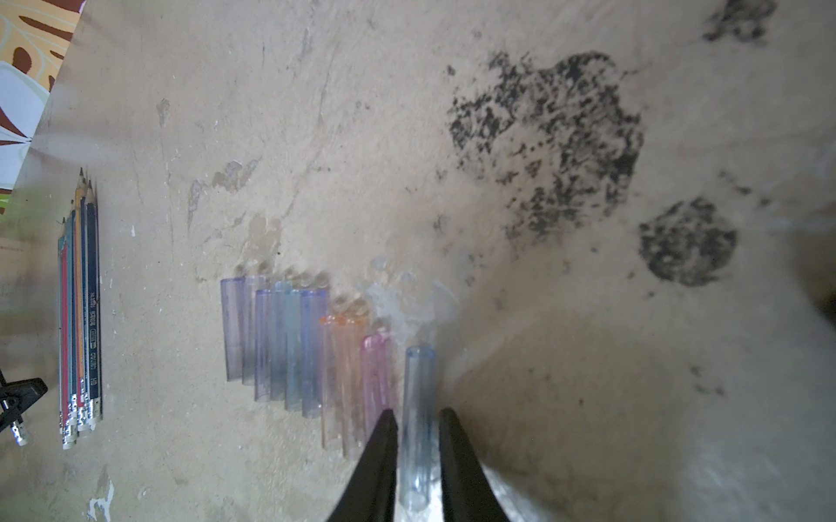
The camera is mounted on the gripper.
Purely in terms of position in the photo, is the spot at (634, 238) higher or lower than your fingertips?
higher
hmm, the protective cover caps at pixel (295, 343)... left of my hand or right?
left
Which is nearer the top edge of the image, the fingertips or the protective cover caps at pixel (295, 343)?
the protective cover caps at pixel (295, 343)
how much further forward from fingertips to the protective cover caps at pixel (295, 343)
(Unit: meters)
0.036 meters
